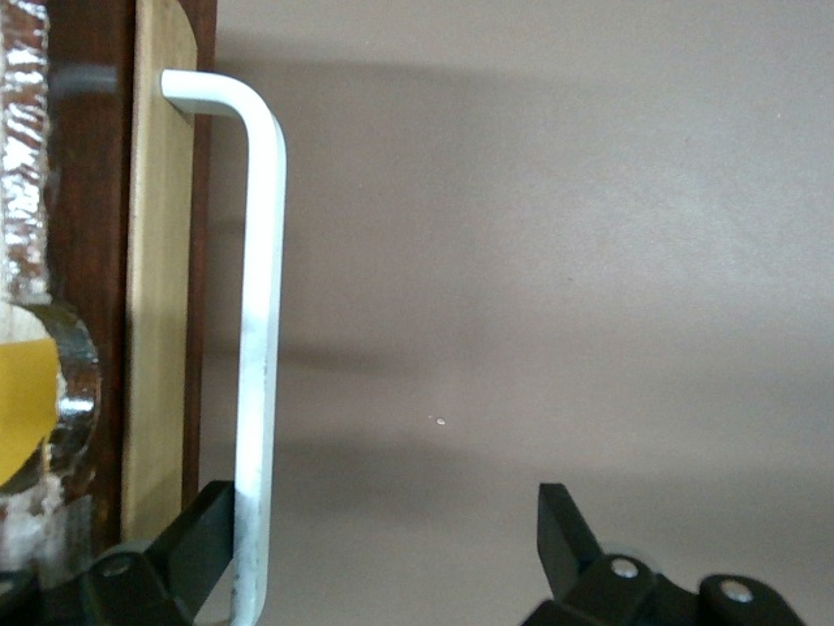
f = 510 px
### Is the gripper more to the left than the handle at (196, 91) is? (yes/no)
No.

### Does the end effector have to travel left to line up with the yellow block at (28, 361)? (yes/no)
Yes.

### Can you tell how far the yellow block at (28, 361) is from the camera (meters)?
Approximately 0.111 meters.

